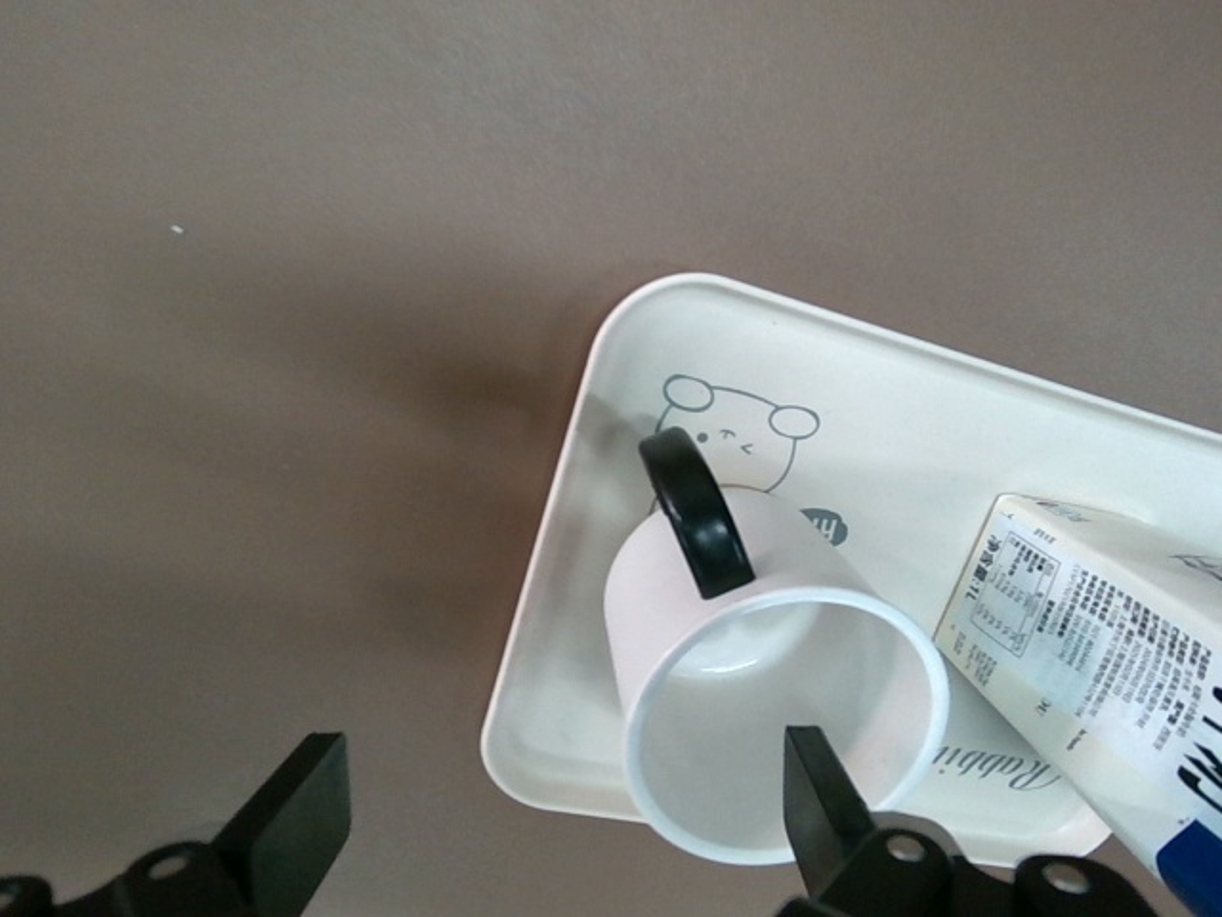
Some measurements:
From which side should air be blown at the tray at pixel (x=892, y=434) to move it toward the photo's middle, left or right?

Right.

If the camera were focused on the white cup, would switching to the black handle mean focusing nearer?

Yes.

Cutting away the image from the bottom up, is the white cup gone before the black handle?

Yes.

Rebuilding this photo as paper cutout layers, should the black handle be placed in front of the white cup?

Yes.

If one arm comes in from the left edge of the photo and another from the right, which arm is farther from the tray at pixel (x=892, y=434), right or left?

Left.

